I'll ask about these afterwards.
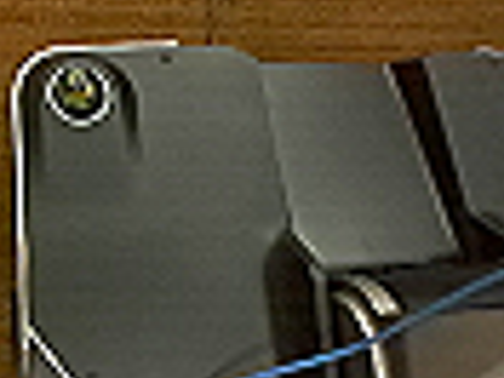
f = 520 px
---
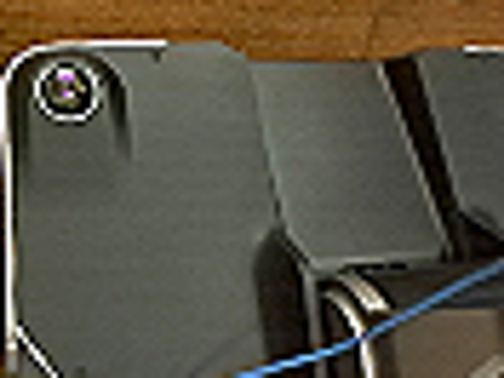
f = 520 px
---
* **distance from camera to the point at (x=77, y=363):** 0.38 meters
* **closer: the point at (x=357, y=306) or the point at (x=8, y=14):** the point at (x=357, y=306)
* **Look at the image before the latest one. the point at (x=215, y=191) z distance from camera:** 0.46 meters
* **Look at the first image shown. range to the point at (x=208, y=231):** 0.44 meters
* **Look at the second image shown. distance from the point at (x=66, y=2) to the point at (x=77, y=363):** 0.57 meters
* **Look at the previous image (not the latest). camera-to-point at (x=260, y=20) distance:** 0.84 meters
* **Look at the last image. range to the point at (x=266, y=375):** 0.40 meters
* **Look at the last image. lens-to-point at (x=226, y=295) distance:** 0.42 meters
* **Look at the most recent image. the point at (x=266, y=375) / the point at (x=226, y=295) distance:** 0.07 meters
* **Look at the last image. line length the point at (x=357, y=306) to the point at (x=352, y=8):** 0.66 meters
